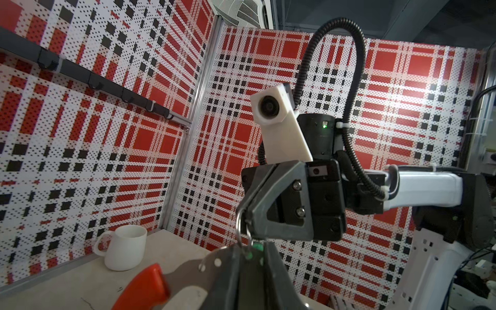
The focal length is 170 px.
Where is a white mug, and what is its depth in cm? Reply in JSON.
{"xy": [125, 246], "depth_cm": 47.8}
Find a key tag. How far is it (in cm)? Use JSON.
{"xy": [258, 245], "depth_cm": 8.6}
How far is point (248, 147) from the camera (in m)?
0.762
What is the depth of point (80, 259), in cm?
48.5
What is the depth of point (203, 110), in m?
0.829
